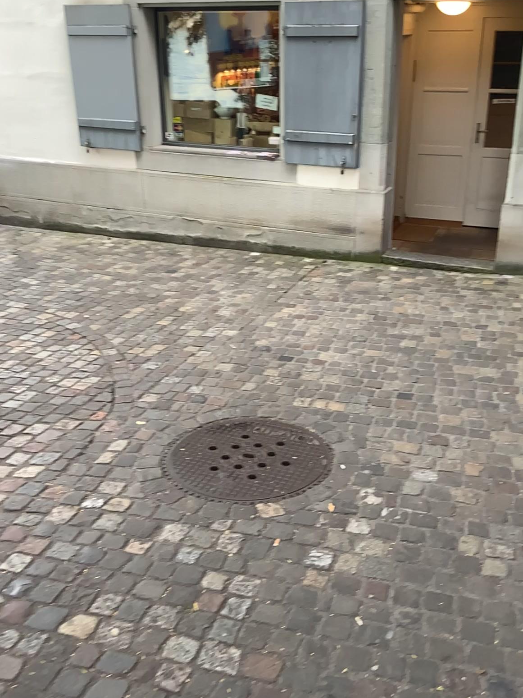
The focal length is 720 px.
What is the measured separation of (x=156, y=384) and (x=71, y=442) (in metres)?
0.68

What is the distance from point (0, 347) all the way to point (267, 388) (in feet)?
6.14

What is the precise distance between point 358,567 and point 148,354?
7.38 ft

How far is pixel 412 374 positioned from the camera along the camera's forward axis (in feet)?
12.7

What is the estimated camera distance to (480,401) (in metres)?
3.53

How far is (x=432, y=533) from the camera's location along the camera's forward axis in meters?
2.55

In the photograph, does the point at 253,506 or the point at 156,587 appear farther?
the point at 253,506

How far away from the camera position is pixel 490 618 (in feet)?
7.01

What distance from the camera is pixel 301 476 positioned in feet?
9.74

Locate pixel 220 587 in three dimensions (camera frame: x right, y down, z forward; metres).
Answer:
(-0.13, 0.76, 2.32)

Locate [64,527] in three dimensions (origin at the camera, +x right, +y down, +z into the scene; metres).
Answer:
(-0.72, 0.65, 2.67)

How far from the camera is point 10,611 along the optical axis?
2.25m

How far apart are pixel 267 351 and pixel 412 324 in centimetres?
100

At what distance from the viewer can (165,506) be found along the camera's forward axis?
2.78 metres

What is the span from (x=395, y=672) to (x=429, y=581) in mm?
415

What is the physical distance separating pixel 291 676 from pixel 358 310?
126 inches

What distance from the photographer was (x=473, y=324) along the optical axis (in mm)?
4539

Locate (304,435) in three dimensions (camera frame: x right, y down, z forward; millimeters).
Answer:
(197, 396, 3293)

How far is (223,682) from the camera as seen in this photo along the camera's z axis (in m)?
1.95
